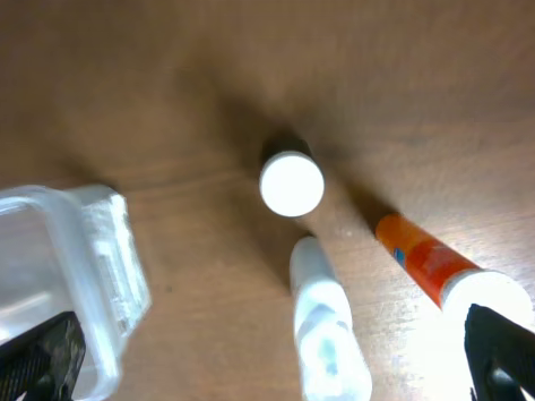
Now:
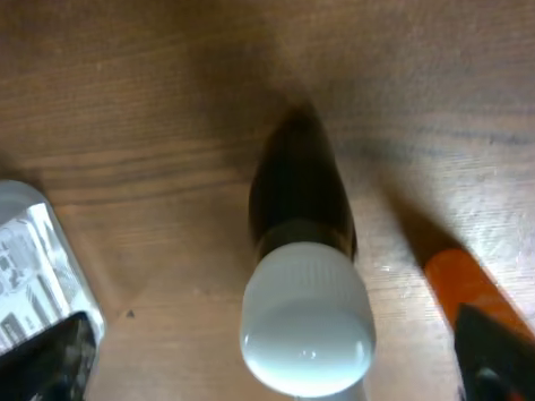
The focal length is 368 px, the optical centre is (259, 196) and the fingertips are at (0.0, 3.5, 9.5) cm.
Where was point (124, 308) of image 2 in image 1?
[165, 284]
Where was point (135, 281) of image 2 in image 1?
[175, 260]
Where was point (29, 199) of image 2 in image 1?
[112, 193]
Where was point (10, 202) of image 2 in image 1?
[101, 192]
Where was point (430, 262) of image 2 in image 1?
[378, 226]
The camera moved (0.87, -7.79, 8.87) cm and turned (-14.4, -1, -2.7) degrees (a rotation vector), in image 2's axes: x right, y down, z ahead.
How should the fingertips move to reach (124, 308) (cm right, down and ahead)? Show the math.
Same point in image 1: (165, 284)
Lens distortion: small
Without the rotation = (165, 284) rotated by (14.4, 1, 2.7) degrees = (172, 186)
Shift in y = 186 - 308 = -122 px
Pixels from centre = 186 - 196 = -10 px
Depth = (focal length * move down - pixels from centre * move ahead) / shift = (368 * (-7.79) - (-10) * 8.87) / (-122) = (-2866.72 - (-88.7)) / (-122) = -2778.02 / (-122) = 22.8 cm
Right of the camera = (x - centre x) * depth / focal length = (124 - 259) * 22.8 / 368 = -8.4 cm
Down from the camera = (y - centre y) * depth / focal length = (308 - 196) * 22.8 / 368 = 6.9 cm
Offset = (right, down, depth) - fingertips = (-8.4, 6.9, 22.8) - (0.0, 3.5, 9.5) = (-8.4, 3.4, 13.3) cm
Is that point where the fingertips would close? no
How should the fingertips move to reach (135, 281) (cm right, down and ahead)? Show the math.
Same point in image 1: (175, 260)
Lens distortion: small
Without the rotation = (175, 260) rotated by (14.4, 1, 2.7) degrees = (182, 163)
Shift in y = 163 - 281 = -118 px
Pixels from centre = 163 - 196 = -33 px
Depth = (focal length * move down - pixels from centre * move ahead) / shift = (368 * (-7.79) - (-33) * 8.87) / (-118) = (-2866.72 - (-292.71)) / (-118) = -2574.01 / (-118) = 21.8 cm
Right of the camera = (x - centre x) * depth / focal length = (135 - 259) * 21.8 / 368 = -7.3 cm
Down from the camera = (y - centre y) * depth / focal length = (281 - 196) * 21.8 / 368 = 5.0 cm
Offset = (right, down, depth) - fingertips = (-7.3, 5.0, 21.8) - (0.0, 3.5, 9.5) = (-7.3, 1.5, 12.3) cm
Is that point where the fingertips would close? no
